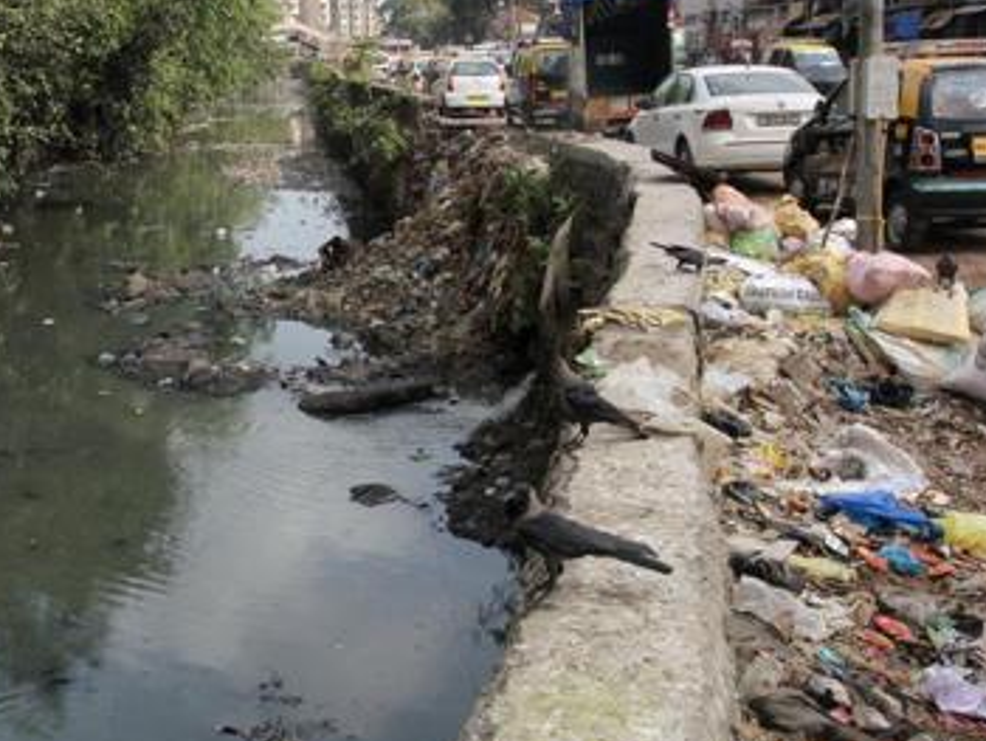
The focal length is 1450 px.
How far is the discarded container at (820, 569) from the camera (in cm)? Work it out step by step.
Endpoints: (787, 565), (857, 573)
Real size ≈ 26.1 cm
Size in the image = √((857 − 787)² + (573 − 565)²) = 70 px
Distance from the camera = focal length × real size ÷ size in the image = 1450 × 26.1 ÷ 70 = 540.6 cm
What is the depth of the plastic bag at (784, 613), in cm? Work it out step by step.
Endpoints: (733, 588), (849, 624)
Real size ≈ 41.6 cm
Size in the image = √((849 − 733)² + (624 − 588)²) = 121 px
Distance from the camera = focal length × real size ÷ size in the image = 1450 × 41.6 ÷ 121 = 498.5 cm
